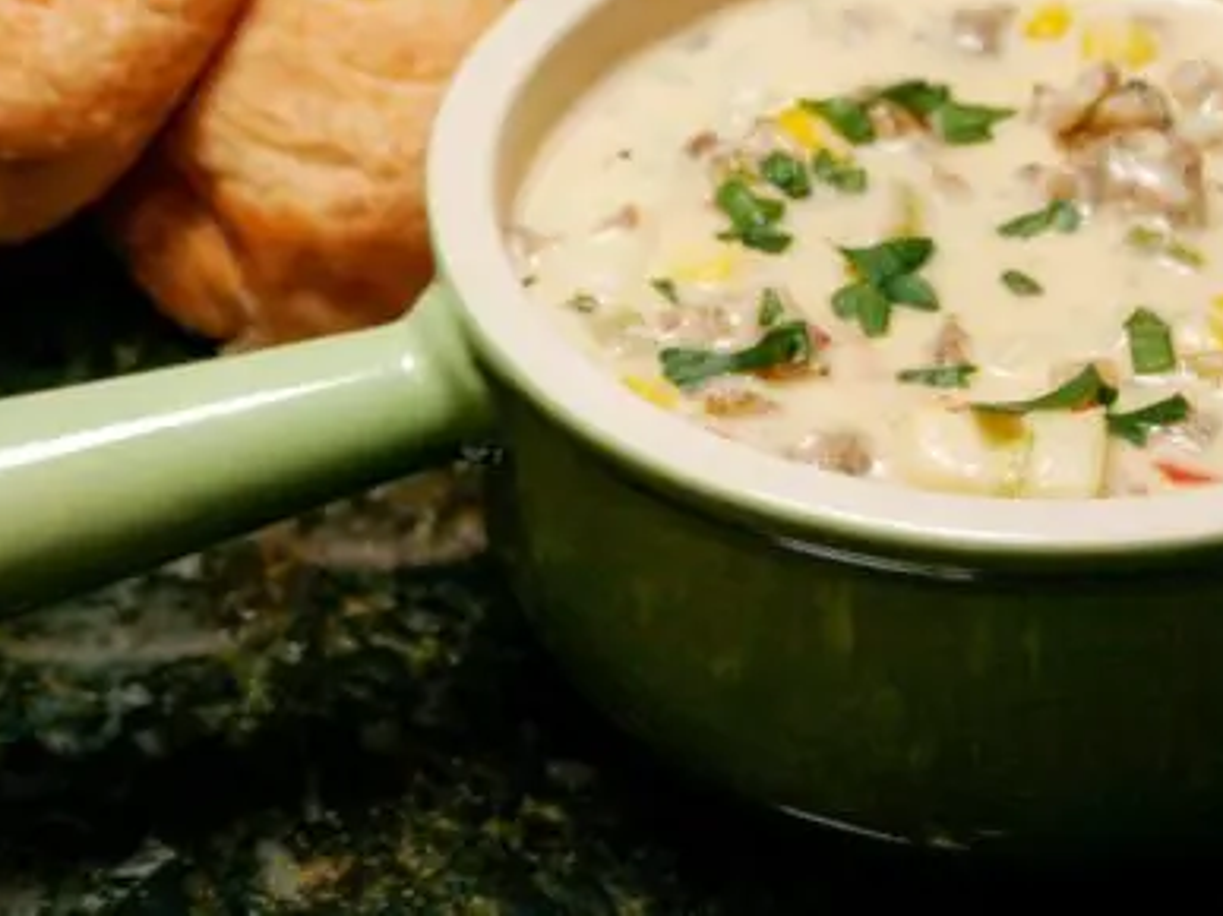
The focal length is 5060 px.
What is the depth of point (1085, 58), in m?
0.598
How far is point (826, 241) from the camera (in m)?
0.561
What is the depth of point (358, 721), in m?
0.565
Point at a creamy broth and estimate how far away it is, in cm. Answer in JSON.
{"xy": [1034, 238], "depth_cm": 56.1}
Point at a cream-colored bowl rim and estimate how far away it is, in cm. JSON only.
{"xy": [1038, 519], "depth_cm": 49.7}
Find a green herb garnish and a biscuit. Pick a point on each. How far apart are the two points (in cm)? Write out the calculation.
Green herb garnish: pixel (744, 358), depth ≈ 53.6 cm
Biscuit: pixel (339, 96), depth ≈ 59.7 cm
Gap across the image ≈ 5.8 cm
Depth gap = 59.7 − 53.6 = 6.1 cm
Distance = √(gap across the image² + depth gap²) = √(5.8² + 6.1²) = 8.4 cm
